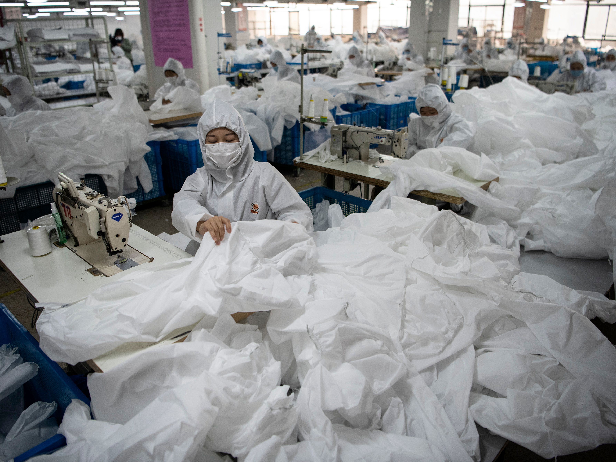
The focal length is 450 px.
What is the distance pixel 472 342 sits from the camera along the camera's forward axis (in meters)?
1.76

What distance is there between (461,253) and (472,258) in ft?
0.18

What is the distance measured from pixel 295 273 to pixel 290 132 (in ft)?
12.8

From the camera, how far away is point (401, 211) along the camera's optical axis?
258cm

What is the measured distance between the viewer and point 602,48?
591 inches

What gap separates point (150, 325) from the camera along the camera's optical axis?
1432mm

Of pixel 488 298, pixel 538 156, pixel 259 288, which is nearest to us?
pixel 259 288

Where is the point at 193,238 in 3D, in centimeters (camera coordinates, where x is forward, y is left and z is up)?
(206, 53, -4)

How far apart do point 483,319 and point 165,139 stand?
3.61 m

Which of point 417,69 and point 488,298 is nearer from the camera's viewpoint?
point 488,298

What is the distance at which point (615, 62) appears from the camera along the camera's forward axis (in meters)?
10.3

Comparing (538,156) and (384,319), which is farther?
(538,156)

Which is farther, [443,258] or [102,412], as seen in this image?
[443,258]

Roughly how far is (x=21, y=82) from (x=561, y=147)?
559 cm

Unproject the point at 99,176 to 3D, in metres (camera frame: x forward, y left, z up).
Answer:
(3.90, 1.82, 0.48)

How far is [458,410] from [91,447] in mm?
1146

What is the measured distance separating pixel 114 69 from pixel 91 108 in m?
6.47

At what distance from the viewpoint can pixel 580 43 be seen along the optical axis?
14987 millimetres

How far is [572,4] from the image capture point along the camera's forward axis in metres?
15.2

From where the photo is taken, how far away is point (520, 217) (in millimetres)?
3045

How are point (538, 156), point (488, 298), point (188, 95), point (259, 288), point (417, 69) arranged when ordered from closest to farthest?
point (259, 288) → point (488, 298) → point (538, 156) → point (188, 95) → point (417, 69)

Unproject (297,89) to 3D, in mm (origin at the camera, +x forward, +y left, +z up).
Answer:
(5356, 123, 1691)

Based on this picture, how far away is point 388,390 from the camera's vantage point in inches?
59.6
